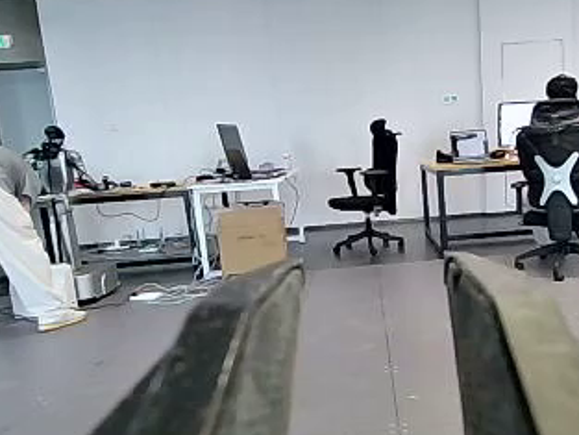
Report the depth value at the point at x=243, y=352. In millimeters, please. 70 mm.
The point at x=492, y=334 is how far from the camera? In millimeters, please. 68 mm.
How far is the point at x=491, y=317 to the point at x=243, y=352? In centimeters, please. 3.2 cm.
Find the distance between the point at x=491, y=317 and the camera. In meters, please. 0.070 m.
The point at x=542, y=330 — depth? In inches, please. 2.6 in.
